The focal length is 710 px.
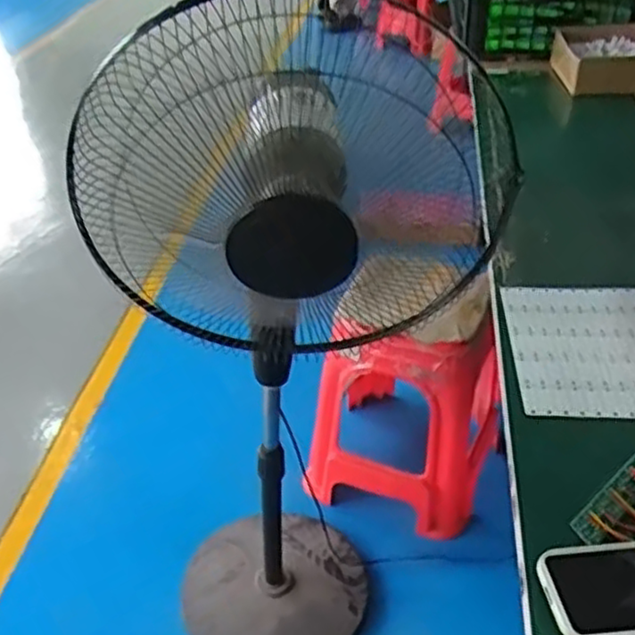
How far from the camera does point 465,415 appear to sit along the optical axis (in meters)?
1.336

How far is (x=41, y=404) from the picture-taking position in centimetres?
193.5

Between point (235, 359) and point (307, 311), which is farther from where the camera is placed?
point (235, 359)

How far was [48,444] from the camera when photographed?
62.75 inches

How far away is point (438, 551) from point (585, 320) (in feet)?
2.422

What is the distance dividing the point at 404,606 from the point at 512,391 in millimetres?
706

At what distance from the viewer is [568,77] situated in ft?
4.756

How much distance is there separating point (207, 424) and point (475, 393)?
2.564 feet

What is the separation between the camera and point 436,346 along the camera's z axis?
4.104ft

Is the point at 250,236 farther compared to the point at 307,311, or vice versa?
the point at 307,311

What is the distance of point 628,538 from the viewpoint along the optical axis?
1.865 ft

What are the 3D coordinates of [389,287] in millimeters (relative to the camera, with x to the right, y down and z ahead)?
(82, -33, 819)

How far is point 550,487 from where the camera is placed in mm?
694

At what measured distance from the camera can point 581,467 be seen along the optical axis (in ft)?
2.289

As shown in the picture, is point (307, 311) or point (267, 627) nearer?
point (307, 311)

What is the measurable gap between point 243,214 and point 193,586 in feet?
2.888

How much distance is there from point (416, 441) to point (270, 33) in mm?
1282

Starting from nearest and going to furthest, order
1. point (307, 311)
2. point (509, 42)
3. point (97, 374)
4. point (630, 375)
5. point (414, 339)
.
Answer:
1. point (630, 375)
2. point (307, 311)
3. point (414, 339)
4. point (509, 42)
5. point (97, 374)

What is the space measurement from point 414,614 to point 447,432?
0.343m

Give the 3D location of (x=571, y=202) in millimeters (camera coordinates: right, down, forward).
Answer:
(388, -173, 1111)

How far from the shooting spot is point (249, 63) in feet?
2.156

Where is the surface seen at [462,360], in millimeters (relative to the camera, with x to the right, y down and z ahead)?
(263, 80, 1285)

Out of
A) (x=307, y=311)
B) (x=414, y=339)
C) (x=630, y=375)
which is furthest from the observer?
(x=414, y=339)
